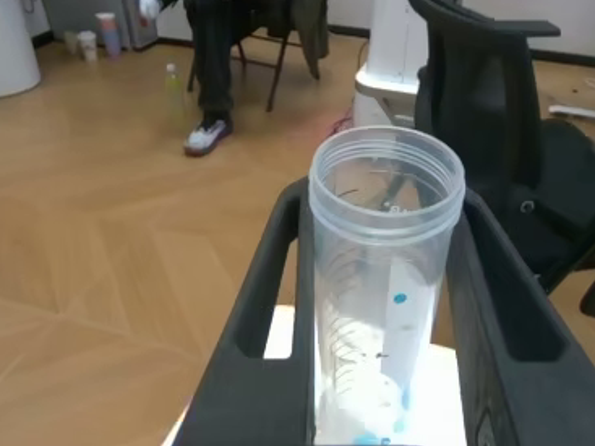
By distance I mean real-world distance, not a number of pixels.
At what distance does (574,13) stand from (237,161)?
200.9cm

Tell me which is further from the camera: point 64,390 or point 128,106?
point 128,106

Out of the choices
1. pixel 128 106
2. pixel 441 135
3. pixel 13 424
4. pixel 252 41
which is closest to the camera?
pixel 441 135

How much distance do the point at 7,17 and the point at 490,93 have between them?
87.09 inches

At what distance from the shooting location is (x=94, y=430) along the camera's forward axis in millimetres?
1087

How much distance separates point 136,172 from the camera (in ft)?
6.13

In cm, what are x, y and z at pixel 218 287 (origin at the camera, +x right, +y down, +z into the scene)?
(-20.8, 17.1, 140.3)

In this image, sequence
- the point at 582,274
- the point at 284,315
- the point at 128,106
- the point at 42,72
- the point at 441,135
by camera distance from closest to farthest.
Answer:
the point at 284,315 → the point at 441,135 → the point at 582,274 → the point at 128,106 → the point at 42,72

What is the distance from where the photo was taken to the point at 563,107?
2.25 m

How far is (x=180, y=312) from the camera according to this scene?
4.386ft

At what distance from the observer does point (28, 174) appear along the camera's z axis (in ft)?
6.15

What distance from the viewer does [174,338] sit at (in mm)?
1274

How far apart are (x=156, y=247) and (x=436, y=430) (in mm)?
1340

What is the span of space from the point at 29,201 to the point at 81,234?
11.04 inches

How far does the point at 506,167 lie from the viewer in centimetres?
73.5

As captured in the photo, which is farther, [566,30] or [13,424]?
[566,30]

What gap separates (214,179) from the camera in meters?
1.82

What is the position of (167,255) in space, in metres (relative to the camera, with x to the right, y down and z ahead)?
(-0.365, 0.092, 1.512)

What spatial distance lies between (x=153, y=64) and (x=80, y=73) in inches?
13.62

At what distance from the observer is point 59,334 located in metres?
1.29

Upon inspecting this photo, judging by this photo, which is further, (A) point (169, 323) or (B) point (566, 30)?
(B) point (566, 30)

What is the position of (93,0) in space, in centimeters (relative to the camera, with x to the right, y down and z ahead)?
(-104.2, -113.8, 272.6)

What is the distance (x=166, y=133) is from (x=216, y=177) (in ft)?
1.30
